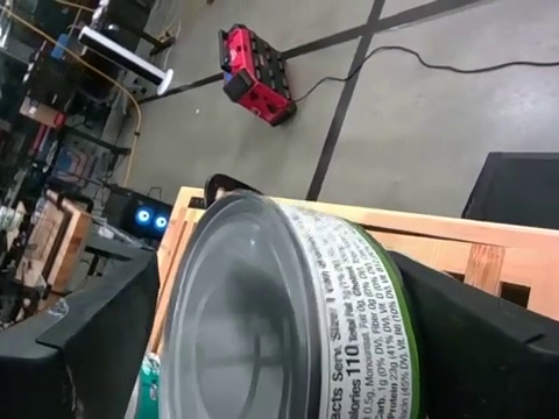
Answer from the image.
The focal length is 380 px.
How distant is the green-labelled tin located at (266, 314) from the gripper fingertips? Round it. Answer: Roughly 2 cm.
